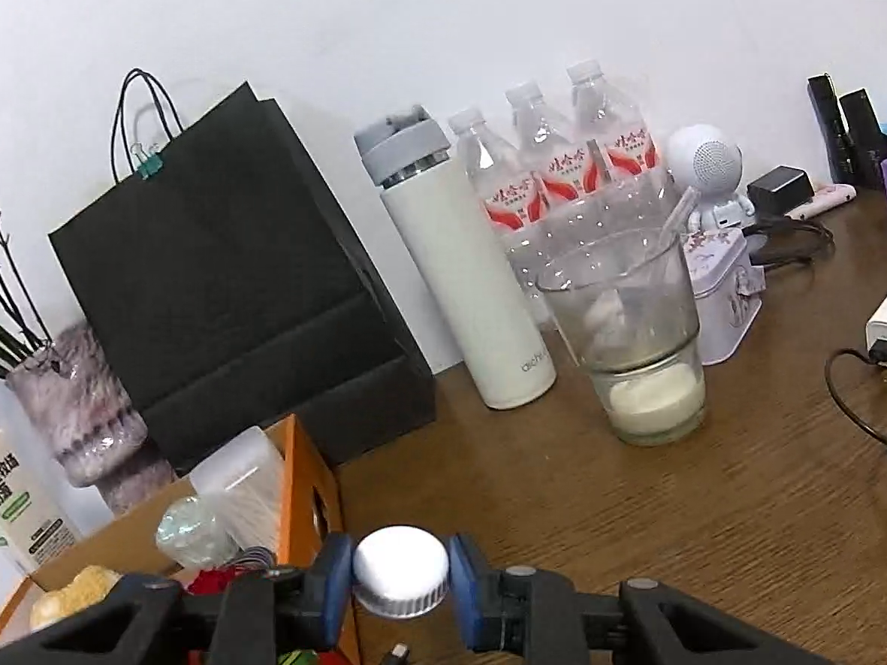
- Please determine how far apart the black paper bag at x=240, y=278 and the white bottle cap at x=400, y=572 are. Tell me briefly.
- approx 15.0 inches
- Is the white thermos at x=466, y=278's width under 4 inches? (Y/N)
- Y
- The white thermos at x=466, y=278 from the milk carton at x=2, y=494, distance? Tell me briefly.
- Close to 19.0 inches.
